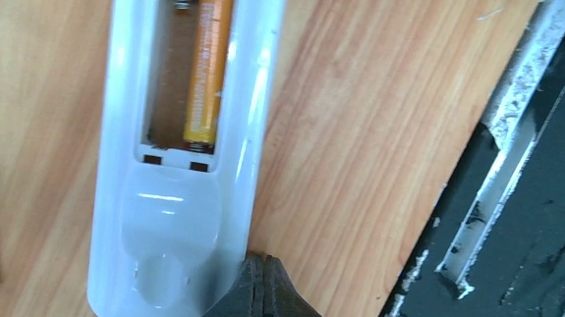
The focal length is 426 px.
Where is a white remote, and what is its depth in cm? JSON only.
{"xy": [138, 221], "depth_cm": 13.8}
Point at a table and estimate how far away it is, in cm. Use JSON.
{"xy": [354, 122], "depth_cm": 14.6}
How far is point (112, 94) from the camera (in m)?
0.130
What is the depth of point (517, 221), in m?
0.155
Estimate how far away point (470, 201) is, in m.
0.154
